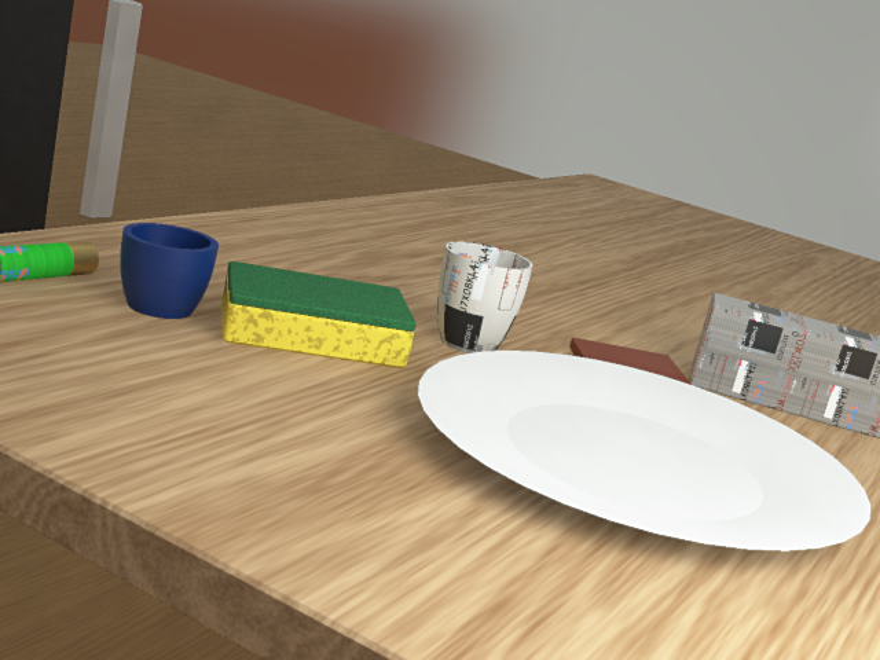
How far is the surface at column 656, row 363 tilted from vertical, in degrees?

90

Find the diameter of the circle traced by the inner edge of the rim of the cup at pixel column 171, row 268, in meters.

0.047

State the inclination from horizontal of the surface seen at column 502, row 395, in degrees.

18

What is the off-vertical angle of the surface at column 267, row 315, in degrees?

4

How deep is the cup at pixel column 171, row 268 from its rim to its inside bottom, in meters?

0.043

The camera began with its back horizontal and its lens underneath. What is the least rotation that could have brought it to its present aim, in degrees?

73

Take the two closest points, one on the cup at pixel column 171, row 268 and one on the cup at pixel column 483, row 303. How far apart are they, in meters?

0.144

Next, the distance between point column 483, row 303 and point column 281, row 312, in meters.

0.135

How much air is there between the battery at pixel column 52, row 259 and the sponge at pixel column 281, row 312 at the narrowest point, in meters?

0.079

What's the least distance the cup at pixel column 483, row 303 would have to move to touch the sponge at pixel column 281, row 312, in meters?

0.025

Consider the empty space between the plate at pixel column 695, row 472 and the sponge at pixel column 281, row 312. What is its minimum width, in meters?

0.027

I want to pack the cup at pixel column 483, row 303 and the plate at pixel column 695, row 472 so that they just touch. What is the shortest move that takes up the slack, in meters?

0.029

